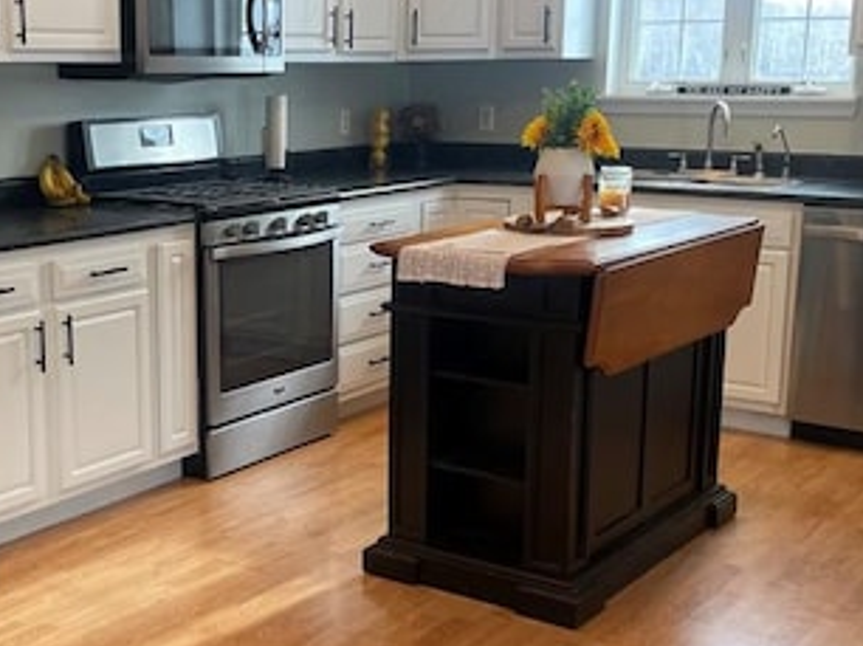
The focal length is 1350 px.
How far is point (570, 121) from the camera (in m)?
3.736
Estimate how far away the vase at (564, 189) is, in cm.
373.8
